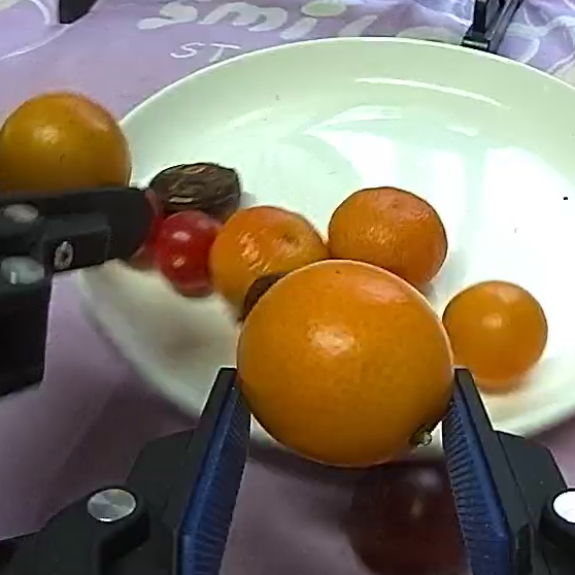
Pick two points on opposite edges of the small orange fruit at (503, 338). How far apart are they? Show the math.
Real span ~ 3.4 cm
Endpoints: (458, 293), (531, 366)
Span in the image = sqrt((531 - 458)**2 + (366 - 293)**2) = 103 px
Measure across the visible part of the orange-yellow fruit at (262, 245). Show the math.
Real span ~ 4.0 cm
Endpoints: (211, 277), (305, 219)
Span in the image = sqrt((305 - 211)**2 + (277 - 219)**2) = 110 px
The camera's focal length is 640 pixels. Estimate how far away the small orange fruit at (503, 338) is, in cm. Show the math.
Depth = focal length * real span / span in the image = 640 * 3.4 / 103 = 21.1 cm
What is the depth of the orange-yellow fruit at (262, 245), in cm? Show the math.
Depth = focal length * real span / span in the image = 640 * 4.0 / 110 = 23.3 cm
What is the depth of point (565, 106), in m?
0.31
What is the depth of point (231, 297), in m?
0.22
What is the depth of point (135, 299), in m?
0.24
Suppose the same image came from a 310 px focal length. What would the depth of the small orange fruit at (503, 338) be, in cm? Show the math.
Depth = focal length * real span / span in the image = 310 * 3.4 / 103 = 10.2 cm
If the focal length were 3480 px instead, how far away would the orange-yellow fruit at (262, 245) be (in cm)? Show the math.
Depth = focal length * real span / span in the image = 3480 * 4.0 / 110 = 126.5 cm
